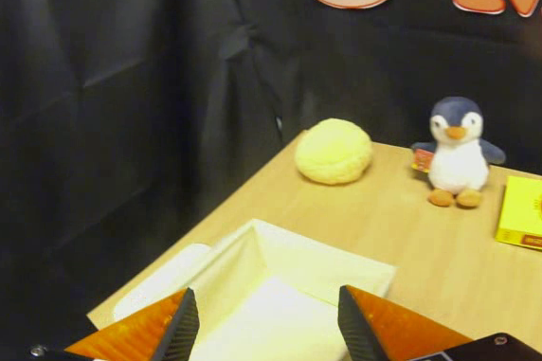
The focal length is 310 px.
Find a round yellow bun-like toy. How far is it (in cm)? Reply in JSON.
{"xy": [334, 153], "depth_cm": 64.1}
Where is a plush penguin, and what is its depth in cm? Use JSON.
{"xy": [464, 153], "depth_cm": 50.5}
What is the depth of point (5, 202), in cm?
62.8
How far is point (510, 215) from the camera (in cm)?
41.6
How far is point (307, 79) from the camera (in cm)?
105.8
